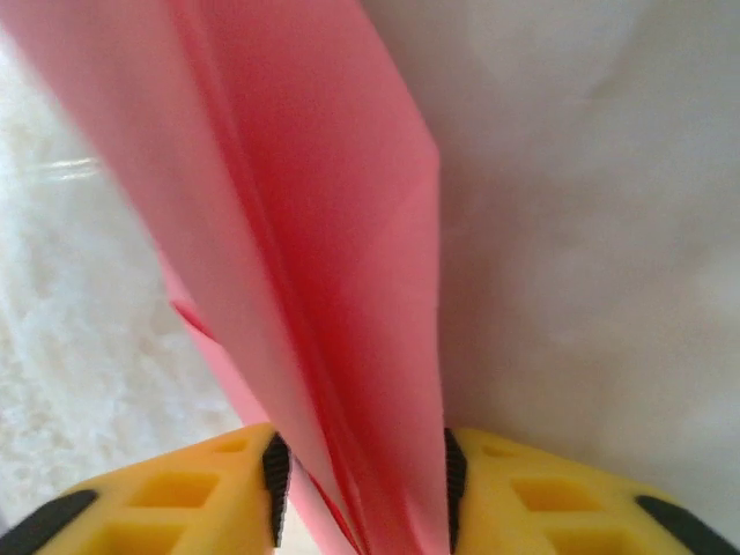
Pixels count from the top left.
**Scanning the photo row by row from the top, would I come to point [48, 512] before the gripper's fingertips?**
No.

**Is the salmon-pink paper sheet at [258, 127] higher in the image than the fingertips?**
Yes.

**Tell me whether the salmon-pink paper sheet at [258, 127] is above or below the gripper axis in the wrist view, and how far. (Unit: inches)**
2.4 in up.

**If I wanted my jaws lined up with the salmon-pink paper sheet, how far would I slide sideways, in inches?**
0.8 in left.

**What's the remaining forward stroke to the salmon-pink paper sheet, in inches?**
About 0.8 in.

